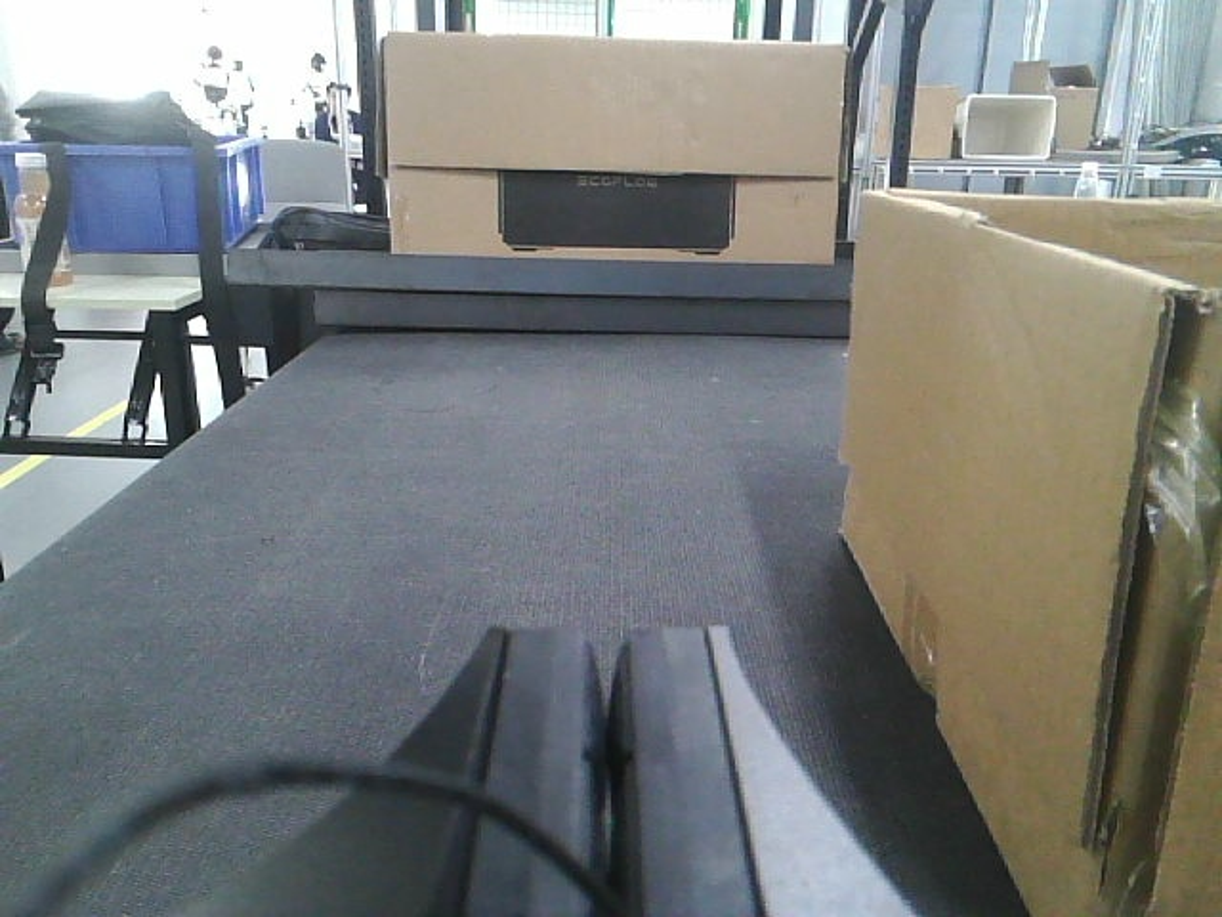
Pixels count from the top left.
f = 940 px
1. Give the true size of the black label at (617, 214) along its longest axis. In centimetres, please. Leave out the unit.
23.7
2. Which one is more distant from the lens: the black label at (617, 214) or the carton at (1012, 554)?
black label
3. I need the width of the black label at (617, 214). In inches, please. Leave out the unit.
2.8
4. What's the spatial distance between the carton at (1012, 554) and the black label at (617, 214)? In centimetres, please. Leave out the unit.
72.8
